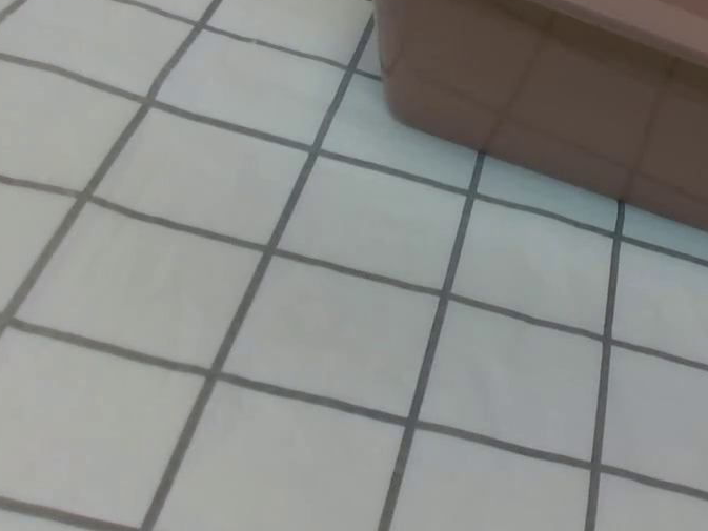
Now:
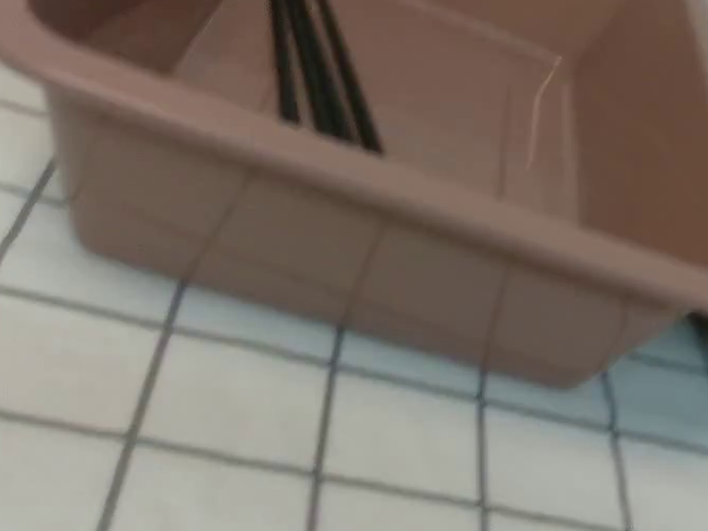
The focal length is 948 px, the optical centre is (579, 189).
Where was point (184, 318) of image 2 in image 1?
[485, 186]
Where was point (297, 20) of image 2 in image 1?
out of view
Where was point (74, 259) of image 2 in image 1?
[388, 129]
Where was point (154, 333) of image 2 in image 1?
[460, 199]
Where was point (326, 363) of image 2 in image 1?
[611, 234]
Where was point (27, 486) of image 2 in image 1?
[364, 331]
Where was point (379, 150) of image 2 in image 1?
hidden
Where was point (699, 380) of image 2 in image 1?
out of view
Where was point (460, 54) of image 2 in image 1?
out of view
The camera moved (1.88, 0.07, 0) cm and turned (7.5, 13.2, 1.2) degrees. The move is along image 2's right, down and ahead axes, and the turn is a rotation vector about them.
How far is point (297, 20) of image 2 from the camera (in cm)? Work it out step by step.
In image 1: out of view, so can't triangulate
Depth by eye ≈ 41.7 cm
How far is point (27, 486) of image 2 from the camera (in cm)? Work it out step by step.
In image 1: (364, 331)
Lens distortion: small
With the camera's turn undone = (364, 331) rotated by (-7.5, -13.2, -1.2) degrees = (111, 487)
Shift in x = 111 - 27 = 84 px
Pixels from centre = 111 - 579 = -468 px
Depth = (focal length × move right - pixels from centre × move ahead) / shift = (948 × 1.88 - (-468) × 0) / 84 = (1782.24 - 0) / 84 = 1782.24 / 84 = 21.2 cm
